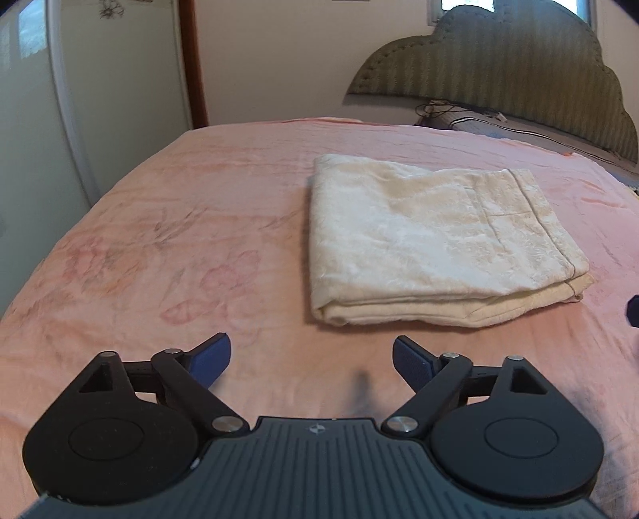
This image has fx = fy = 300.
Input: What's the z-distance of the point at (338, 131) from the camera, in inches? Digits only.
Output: 22.0
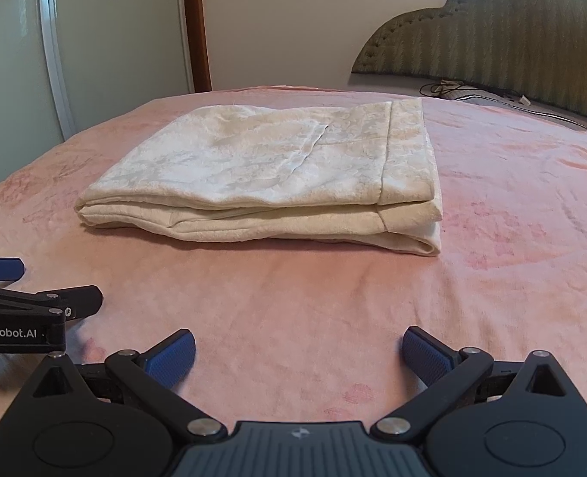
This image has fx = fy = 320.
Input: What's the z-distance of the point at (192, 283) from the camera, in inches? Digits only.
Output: 6.8
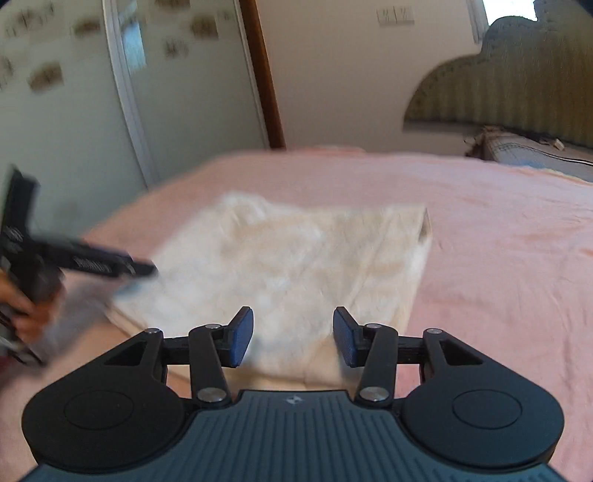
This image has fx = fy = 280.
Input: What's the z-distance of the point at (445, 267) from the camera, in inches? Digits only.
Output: 9.6
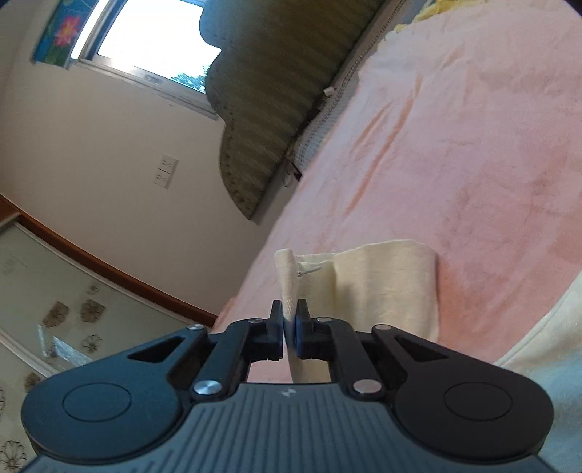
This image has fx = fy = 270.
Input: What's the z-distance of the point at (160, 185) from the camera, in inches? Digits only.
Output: 52.7
